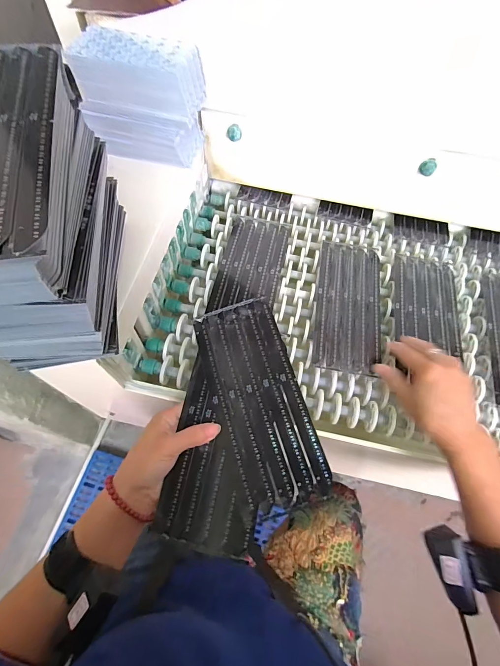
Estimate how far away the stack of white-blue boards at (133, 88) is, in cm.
46.6
